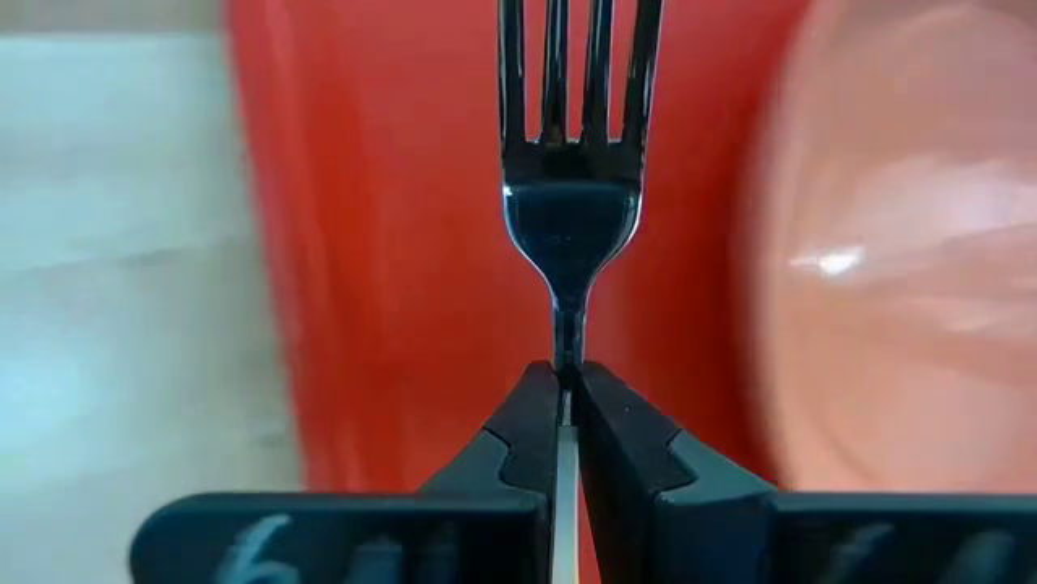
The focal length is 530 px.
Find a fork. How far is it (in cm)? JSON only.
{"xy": [571, 187], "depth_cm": 9.6}
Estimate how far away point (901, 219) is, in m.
0.174
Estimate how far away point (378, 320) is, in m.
0.125
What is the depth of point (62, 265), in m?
0.106
